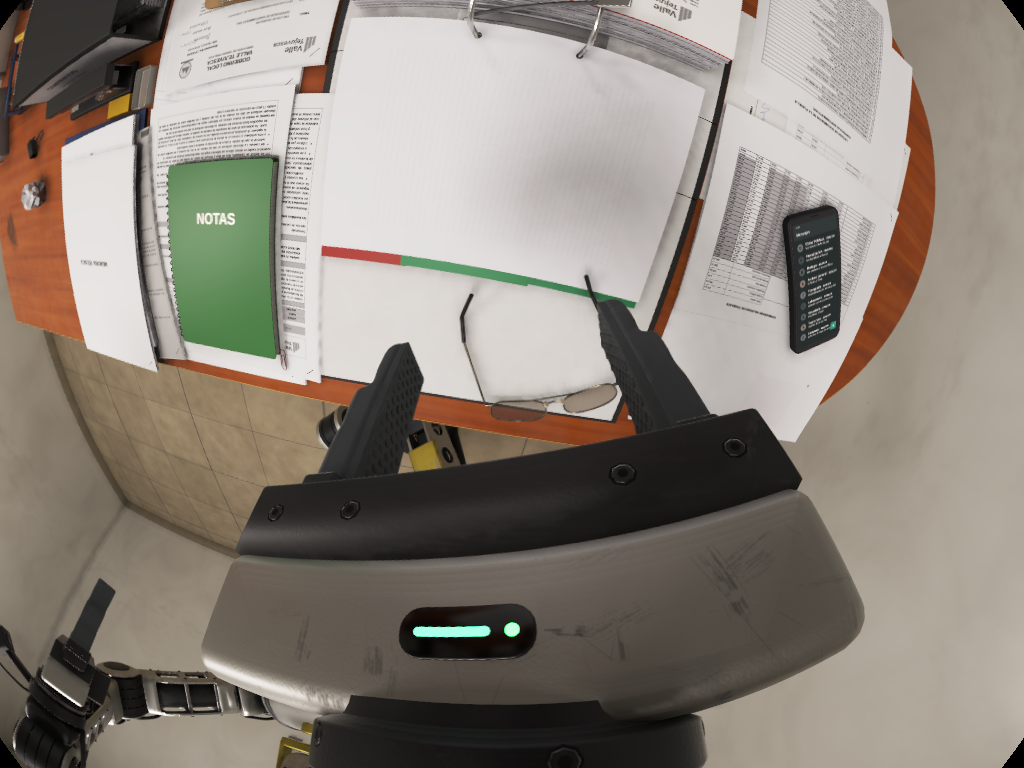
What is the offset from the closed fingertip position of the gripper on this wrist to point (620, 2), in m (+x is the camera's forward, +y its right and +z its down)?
(-0.017, 0.068, -0.212)

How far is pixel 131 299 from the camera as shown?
0.291 m

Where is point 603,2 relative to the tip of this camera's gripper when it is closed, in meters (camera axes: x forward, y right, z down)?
(-0.012, 0.059, -0.217)

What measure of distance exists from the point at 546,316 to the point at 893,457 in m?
0.869

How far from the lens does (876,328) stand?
0.347 metres

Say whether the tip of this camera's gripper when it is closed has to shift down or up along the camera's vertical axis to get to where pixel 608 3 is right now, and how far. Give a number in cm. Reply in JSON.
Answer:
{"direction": "up", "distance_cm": 21.4}

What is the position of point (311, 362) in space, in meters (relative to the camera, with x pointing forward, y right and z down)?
(0.367, -0.218, -0.023)

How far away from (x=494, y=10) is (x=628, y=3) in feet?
0.354

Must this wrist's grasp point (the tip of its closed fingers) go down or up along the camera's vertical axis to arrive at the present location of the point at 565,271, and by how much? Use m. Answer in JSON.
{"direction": "up", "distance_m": 0.081}

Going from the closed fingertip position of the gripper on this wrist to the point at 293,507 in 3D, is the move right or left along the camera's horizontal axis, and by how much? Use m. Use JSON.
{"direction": "left", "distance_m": 0.044}

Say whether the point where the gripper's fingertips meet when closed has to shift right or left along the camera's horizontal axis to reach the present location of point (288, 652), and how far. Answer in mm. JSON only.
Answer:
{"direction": "left", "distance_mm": 32}

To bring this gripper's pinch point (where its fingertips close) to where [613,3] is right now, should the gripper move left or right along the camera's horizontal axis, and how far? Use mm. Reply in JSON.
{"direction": "right", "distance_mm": 64}

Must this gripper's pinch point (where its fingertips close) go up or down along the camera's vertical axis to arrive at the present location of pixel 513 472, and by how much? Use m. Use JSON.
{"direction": "down", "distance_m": 0.033}

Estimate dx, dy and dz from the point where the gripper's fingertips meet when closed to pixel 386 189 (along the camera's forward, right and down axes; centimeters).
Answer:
(12.0, -10.2, -14.5)

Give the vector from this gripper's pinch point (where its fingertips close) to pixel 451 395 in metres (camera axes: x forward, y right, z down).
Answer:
(0.242, -0.061, 0.029)

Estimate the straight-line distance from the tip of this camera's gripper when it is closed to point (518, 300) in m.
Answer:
0.196

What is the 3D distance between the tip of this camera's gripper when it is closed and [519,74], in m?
0.231

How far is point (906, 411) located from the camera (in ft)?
1.635

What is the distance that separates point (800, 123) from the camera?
227 millimetres
